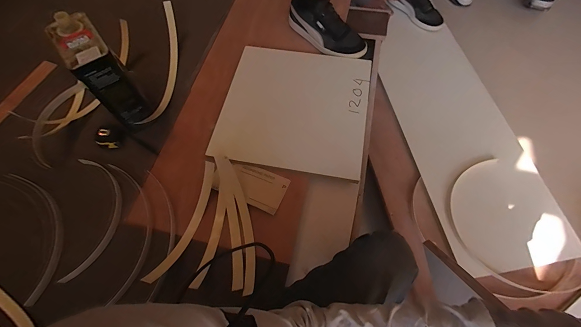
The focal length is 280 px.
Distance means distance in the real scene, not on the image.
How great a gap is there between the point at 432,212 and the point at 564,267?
36.4 centimetres

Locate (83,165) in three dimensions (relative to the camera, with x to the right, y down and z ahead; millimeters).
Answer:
(-563, 4, 758)

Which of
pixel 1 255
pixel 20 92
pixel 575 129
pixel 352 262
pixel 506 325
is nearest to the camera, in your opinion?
pixel 506 325

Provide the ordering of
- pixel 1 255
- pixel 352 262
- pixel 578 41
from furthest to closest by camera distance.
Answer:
pixel 578 41 > pixel 1 255 > pixel 352 262

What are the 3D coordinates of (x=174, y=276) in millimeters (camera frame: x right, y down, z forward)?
(-253, 245, 607)

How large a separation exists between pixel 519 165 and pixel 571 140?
1.559 ft

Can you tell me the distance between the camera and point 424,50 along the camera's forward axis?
3.377ft

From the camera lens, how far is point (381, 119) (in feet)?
3.27

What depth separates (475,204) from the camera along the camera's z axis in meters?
0.84

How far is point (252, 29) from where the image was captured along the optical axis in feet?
3.04

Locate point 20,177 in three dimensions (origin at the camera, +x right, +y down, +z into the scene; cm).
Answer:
(-69.3, 3.5, 71.6)

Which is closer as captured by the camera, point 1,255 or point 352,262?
point 352,262

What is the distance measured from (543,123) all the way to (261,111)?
4.148ft

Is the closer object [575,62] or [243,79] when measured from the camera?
[243,79]

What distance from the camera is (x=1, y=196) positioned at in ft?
2.30

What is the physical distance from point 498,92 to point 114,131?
156.0cm

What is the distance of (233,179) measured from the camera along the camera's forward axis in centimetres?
67.2

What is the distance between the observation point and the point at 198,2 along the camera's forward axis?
1008 millimetres

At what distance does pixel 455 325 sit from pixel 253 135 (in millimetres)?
525

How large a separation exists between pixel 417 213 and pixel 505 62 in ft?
3.33

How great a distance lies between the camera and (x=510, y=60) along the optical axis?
1.32 m

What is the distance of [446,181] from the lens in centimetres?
88.0

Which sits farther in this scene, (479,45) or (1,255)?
(479,45)
